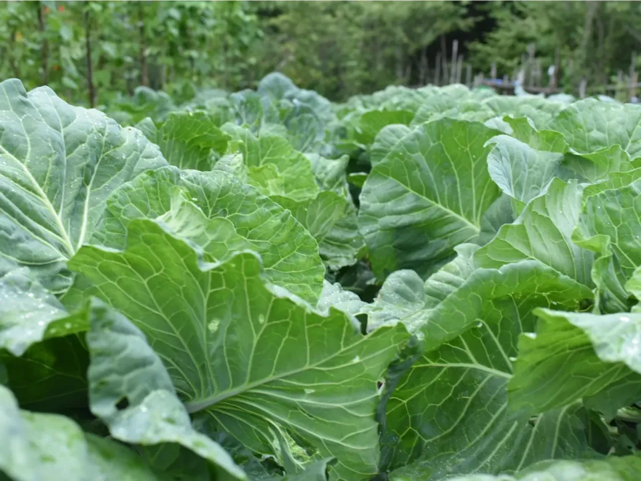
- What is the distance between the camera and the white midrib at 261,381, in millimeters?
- Around 1050 millimeters.
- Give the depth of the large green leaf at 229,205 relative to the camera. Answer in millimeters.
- Around 1114 millimeters.
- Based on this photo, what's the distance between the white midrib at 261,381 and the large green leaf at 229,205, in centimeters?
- Around 21.6 centimeters.
